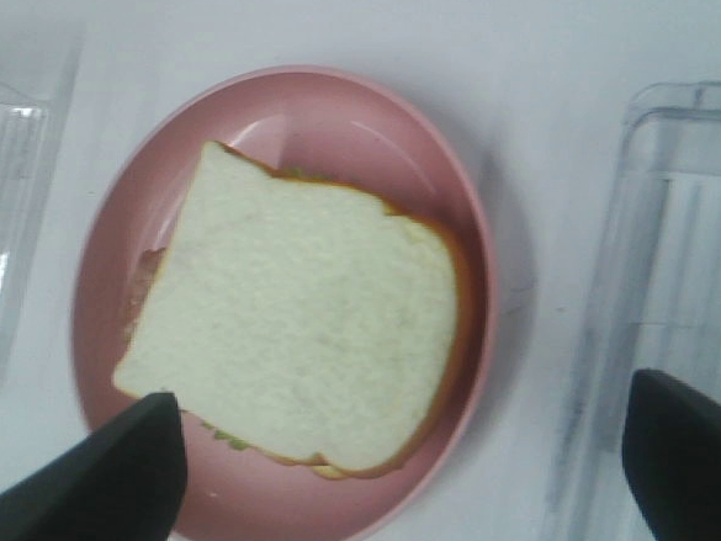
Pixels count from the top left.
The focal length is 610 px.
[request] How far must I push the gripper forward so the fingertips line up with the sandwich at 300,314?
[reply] 0.107 m
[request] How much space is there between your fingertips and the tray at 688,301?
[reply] 0.158 m
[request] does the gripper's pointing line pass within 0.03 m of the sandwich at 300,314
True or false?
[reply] False
